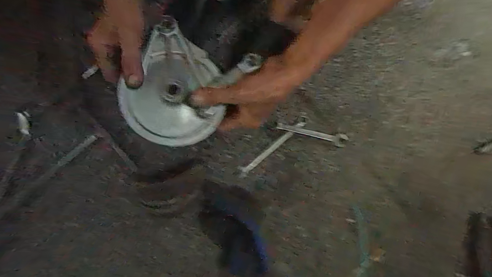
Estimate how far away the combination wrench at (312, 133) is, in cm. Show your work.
Opposite edges: (277, 123), (346, 140)
Actual span across the line of sight ≈ 10.7 cm
Span in the image = sqrt((346 - 277)^2 + (140 - 123)^2) = 71 px
Focal length ≈ 260 px
Depth = focal length * actual span / span in the image = 260 * 10.7 / 71 = 39.2 cm
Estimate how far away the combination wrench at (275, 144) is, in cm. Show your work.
Opposite edges: (238, 176), (307, 117)
Actual span across the line of sight ≈ 13.4 cm
Span in the image = sqrt((307 - 238)^2 + (176 - 117)^2) = 91 px
Depth = focal length * actual span / span in the image = 260 * 13.4 / 91 = 38.3 cm
